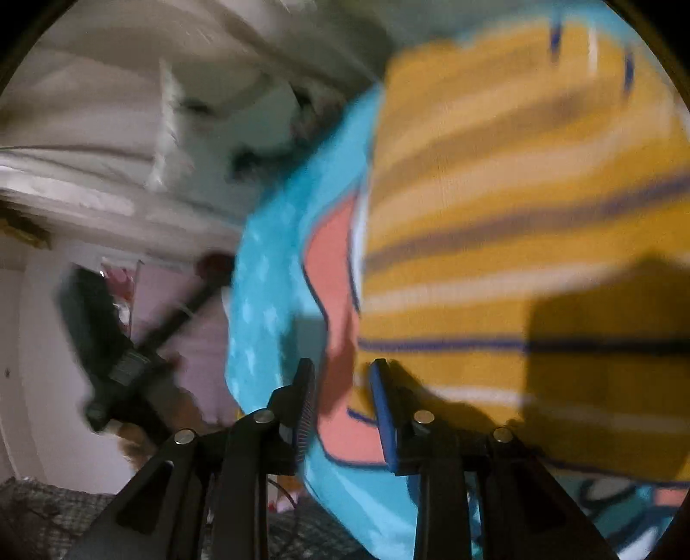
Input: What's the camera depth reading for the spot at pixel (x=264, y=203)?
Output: 50.3 cm
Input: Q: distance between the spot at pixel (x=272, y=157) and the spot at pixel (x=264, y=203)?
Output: 13.5 cm
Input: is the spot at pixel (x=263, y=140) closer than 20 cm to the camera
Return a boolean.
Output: False
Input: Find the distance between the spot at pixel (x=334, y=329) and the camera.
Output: 22.1 cm
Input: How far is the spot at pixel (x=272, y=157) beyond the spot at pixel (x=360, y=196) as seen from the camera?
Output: 15.7 cm
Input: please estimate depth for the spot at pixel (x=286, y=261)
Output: 33.8 cm
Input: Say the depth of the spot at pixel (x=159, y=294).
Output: 156.9 cm
